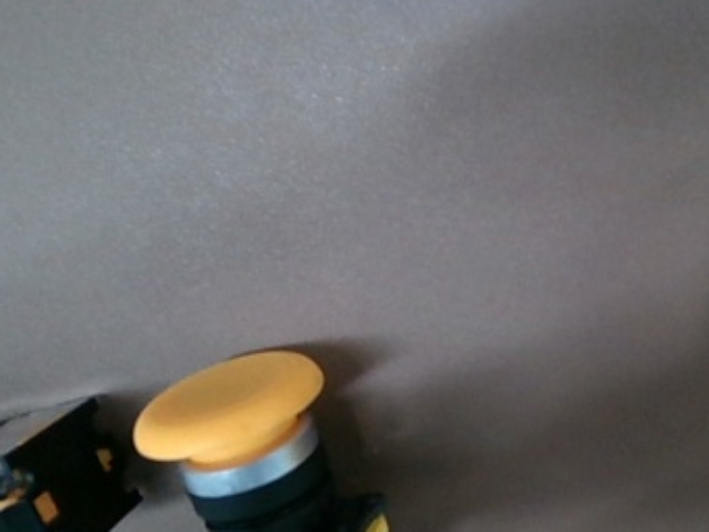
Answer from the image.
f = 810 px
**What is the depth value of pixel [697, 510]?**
The z-distance from the camera to pixel [697, 510] is 16.3 centimetres.

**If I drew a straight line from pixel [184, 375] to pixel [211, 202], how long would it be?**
Taking depth into account, pixel [184, 375] and pixel [211, 202] are 4.2 centimetres apart.

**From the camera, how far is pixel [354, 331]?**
The distance between the camera and pixel [354, 331] comes out to 17.8 centimetres.

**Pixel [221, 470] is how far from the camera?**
From the lens, pixel [221, 470] is about 15.8 centimetres away.

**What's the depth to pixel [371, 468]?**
Pixel [371, 468] is at a depth of 18.5 centimetres.

